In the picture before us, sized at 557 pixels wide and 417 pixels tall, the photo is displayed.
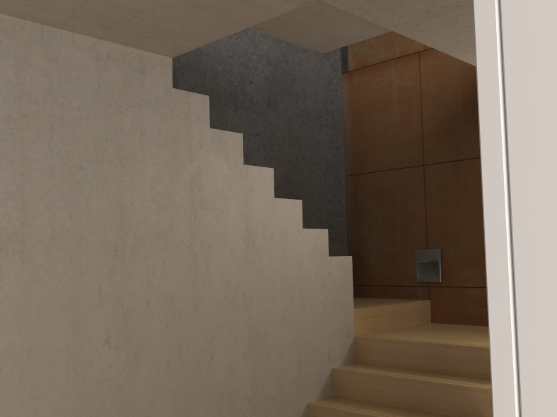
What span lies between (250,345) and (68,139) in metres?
1.53

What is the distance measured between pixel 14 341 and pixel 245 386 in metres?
1.37

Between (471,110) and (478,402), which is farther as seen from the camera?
(471,110)

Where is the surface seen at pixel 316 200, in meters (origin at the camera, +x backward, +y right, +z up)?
(-5.31, 0.32, 0.07)

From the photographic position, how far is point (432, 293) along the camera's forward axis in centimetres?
497

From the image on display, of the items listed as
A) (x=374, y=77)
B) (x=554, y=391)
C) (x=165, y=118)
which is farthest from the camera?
(x=374, y=77)

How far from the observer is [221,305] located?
3.41 m

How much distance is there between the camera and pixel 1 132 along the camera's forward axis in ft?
8.54

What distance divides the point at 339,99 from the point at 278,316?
258cm

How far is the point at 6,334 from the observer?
100 inches

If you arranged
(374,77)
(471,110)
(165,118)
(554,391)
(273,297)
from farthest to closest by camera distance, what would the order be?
(374,77)
(471,110)
(273,297)
(165,118)
(554,391)

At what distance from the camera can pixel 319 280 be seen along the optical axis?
4.02 metres

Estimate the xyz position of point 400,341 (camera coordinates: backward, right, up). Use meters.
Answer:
(-4.00, 0.77, -0.84)

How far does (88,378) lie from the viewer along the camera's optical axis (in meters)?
2.81

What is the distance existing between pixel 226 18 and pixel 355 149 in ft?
9.64

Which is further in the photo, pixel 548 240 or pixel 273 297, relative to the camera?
pixel 273 297

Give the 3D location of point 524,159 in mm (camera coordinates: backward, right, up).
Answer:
(-469, 181, 36)

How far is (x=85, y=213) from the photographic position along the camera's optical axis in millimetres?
2858

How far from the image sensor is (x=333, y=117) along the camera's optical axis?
556 cm

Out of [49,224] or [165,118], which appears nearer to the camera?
[49,224]

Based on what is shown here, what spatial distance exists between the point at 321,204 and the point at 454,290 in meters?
1.29

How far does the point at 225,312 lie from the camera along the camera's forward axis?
343 centimetres

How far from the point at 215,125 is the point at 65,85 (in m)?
1.79
